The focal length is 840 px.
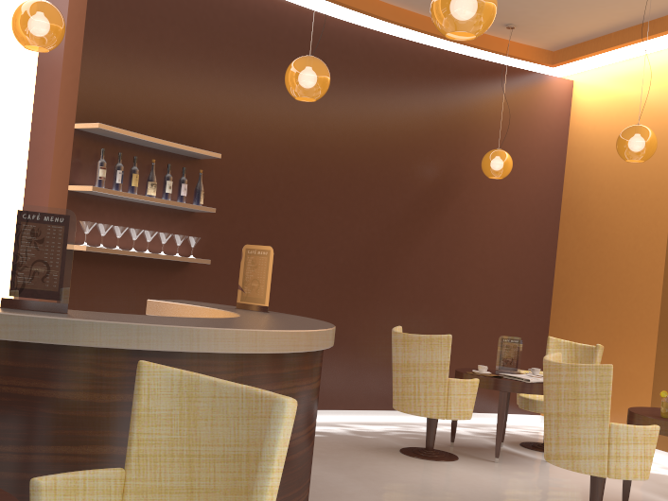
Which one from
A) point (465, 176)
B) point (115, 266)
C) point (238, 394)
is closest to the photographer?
point (238, 394)

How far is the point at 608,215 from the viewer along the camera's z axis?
8723 mm

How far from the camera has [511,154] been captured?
29.8 ft

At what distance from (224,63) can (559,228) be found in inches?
169

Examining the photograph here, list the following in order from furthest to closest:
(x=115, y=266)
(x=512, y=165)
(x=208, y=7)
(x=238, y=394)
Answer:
(x=512, y=165)
(x=208, y=7)
(x=115, y=266)
(x=238, y=394)

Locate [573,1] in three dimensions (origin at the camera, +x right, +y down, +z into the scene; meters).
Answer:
(2.10, -2.19, 7.58)

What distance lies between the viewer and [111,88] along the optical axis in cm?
622

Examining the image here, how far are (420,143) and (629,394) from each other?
3.18m

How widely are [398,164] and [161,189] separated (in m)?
2.70

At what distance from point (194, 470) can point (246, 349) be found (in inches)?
35.7

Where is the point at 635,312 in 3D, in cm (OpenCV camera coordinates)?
(290, 60, 825)

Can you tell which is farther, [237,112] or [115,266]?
[237,112]

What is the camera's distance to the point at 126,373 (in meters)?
3.18

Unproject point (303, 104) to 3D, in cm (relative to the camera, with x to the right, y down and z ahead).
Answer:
(-29, -134, 774)

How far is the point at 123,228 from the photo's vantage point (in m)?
6.16

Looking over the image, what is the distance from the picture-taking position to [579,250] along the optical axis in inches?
356

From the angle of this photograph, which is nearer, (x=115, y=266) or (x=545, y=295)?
(x=115, y=266)

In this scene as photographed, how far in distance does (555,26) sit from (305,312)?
12.1 ft

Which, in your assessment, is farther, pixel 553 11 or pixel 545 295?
pixel 545 295

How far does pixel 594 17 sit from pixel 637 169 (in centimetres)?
155

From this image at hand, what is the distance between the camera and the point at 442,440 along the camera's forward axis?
25.1 ft

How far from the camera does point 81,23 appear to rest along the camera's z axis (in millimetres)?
5994

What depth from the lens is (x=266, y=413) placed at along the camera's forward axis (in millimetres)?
2432
